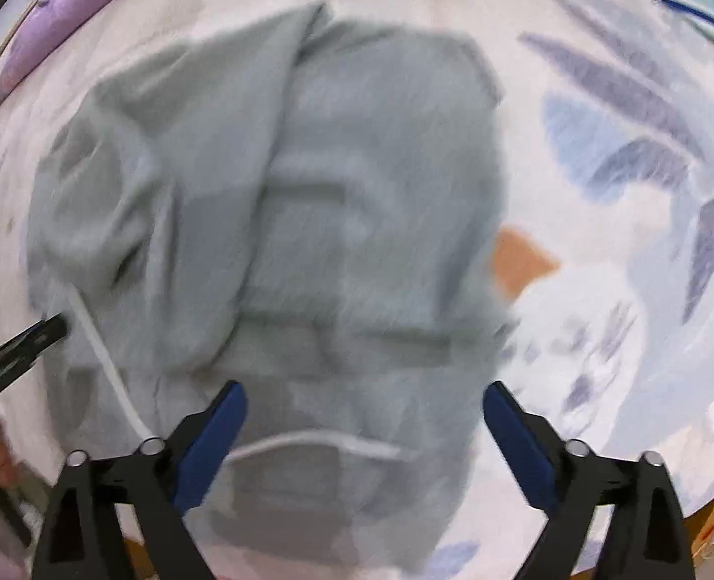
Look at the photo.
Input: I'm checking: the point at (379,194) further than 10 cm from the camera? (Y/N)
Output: Y.
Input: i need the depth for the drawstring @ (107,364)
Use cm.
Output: 20.6 cm.
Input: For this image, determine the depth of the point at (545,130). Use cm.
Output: 17.5 cm.
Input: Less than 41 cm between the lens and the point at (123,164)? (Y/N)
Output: Y.
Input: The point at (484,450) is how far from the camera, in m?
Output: 0.185 m.
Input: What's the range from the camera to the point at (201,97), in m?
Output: 0.199 m.
